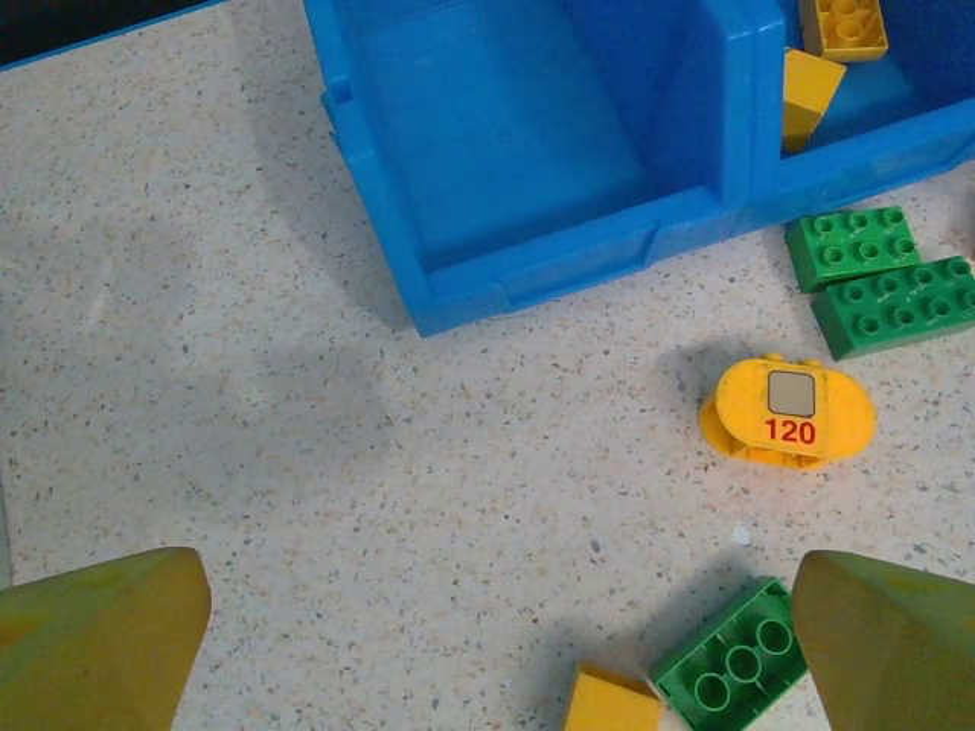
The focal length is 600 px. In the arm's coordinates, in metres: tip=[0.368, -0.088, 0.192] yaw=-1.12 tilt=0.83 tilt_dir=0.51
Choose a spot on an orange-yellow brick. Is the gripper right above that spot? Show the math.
Orange-yellow brick: pixel (614, 708)
Spot straight below the gripper: (526, 586)
Gap right in the image ≈ 0.032 m
Gap up in the image ≈ -0.042 m
Image right, in the arm's axes = (cos(yaw), sin(yaw)) = (cos(-1.12), sin(-1.12)) = (0.436, -0.900)
Image up, in the arm's axes = (-sin(yaw), cos(yaw)) = (0.900, 0.436)
Move = gap right × image right + gap up × image up = 0.032 × (0.436, -0.900) + (-0.042) × (0.900, 0.436) = (-0.024, -0.047) m
New position = tip + move = (0.368, -0.088) + (-0.024, -0.047) = (0.344, -0.135) m
Length of the move = √((-0.024)² + (-0.047)²) = 0.053 m
Lined up (within 0.02 m)? 0.053 ≥ 0.02, so no
